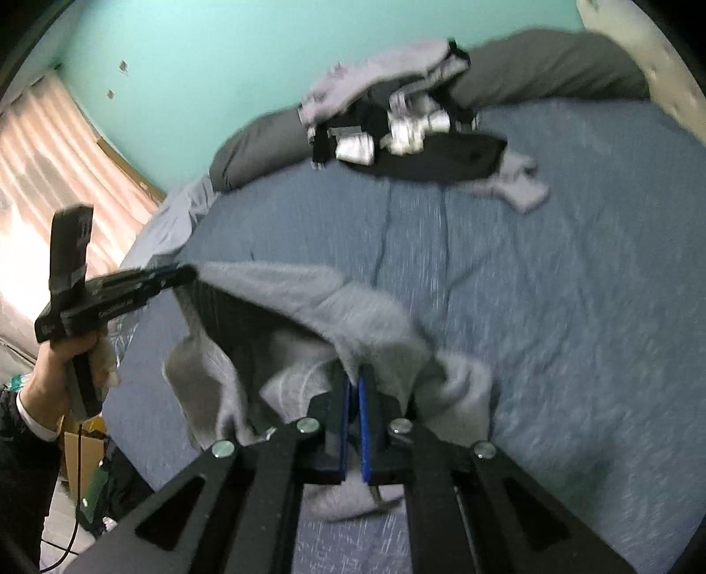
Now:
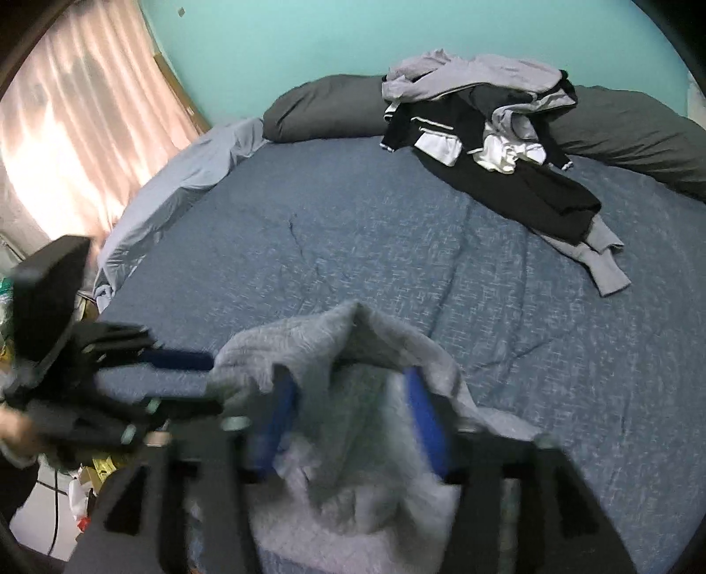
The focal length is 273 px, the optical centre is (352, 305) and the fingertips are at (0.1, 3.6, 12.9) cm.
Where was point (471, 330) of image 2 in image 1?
[406, 280]
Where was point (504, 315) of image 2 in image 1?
[432, 259]
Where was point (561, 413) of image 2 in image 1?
[511, 319]
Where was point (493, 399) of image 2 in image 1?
[440, 325]
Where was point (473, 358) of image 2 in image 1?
[413, 300]
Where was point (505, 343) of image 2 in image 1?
[438, 280]
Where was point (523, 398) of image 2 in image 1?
[468, 317]
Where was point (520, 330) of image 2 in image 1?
[449, 265]
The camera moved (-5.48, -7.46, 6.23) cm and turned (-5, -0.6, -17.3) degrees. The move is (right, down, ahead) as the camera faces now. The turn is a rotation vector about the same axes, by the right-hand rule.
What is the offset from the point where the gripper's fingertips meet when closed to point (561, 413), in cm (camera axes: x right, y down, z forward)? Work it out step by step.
Same point in image 1: (511, 319)
Lens distortion: too large to triangulate
Depth ~ 21.9 cm
Right of the camera ~ 23.4 cm
Down from the camera ~ 12.1 cm
From the fingertips = (right, down, depth) - fingertips = (23.4, 12.1, 21.9) - (0.1, 3.6, 12.9) = (23.3, 8.5, 9.0) cm
If I closed now, would that point be between the fingertips? no
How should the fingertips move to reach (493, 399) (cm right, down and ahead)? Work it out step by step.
Same point in image 1: (440, 325)
Lens distortion: too large to triangulate
Depth ~ 26.0 cm
Right of the camera ~ 15.7 cm
Down from the camera ~ 10.5 cm
From the fingertips = (right, down, depth) - fingertips = (15.7, 10.5, 26.0) - (0.1, 3.6, 12.9) = (15.6, 6.9, 13.1) cm
If I closed now, would that point be between the fingertips? no
